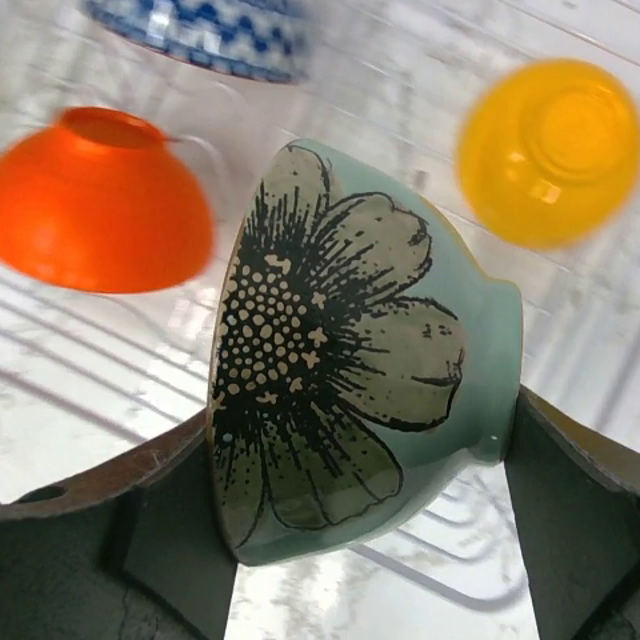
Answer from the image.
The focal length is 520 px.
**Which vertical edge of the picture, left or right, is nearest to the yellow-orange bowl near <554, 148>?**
right

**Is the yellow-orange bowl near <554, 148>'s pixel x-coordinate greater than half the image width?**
yes

